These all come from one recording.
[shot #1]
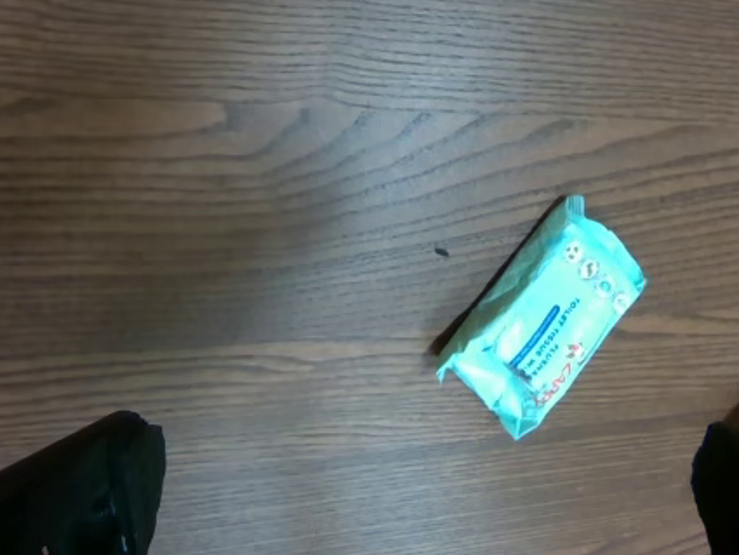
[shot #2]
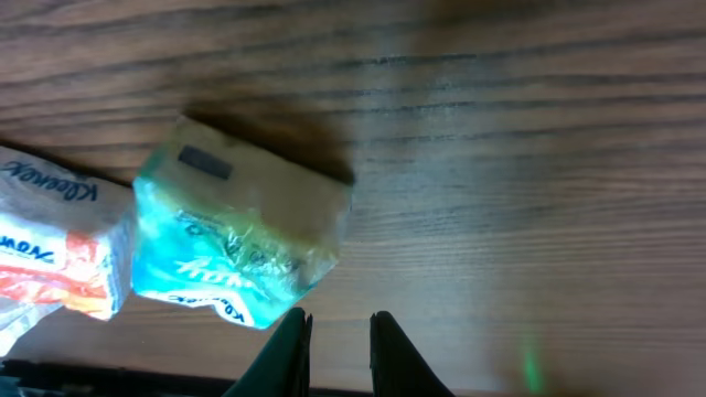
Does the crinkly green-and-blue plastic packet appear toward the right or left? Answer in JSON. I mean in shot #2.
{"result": "left"}

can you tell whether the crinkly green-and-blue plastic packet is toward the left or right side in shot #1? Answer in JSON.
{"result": "right"}

